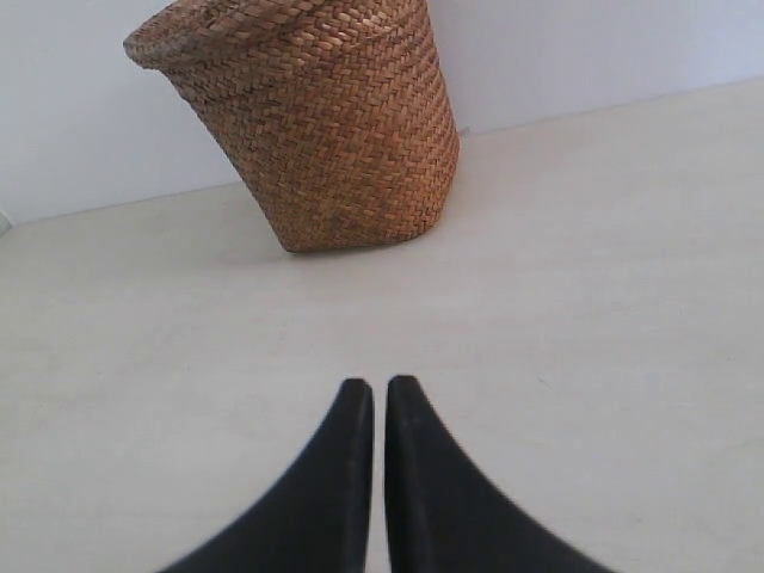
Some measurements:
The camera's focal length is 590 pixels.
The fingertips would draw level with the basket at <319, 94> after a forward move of 0.348 m.
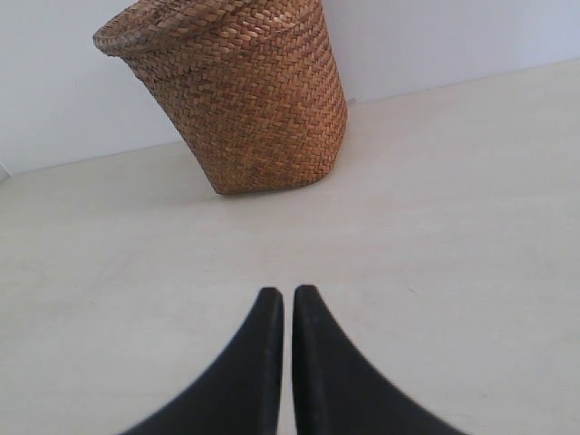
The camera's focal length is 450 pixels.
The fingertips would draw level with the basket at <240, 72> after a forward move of 0.348 m.
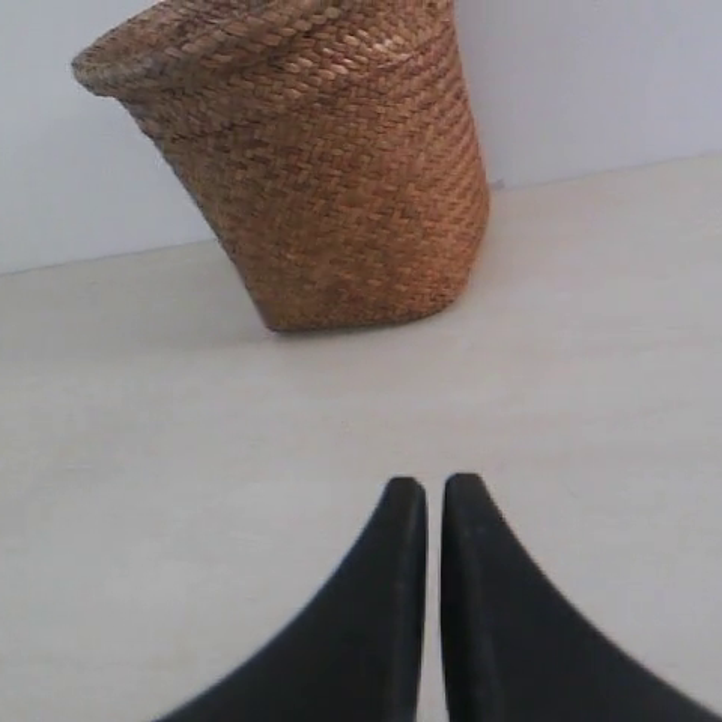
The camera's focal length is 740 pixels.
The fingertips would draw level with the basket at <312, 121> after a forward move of 0.347 m.
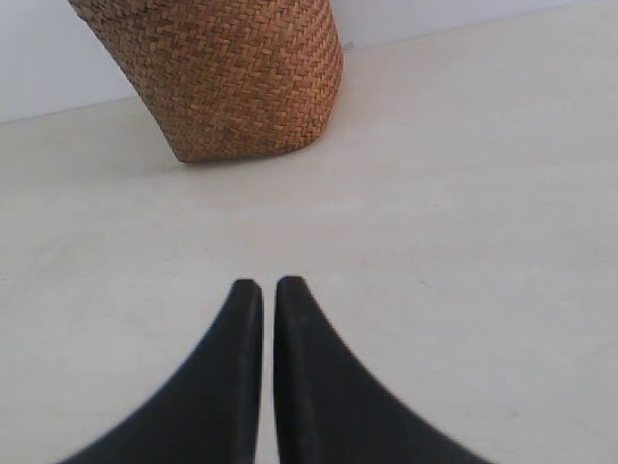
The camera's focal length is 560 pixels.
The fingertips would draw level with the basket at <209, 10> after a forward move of 0.347 m.
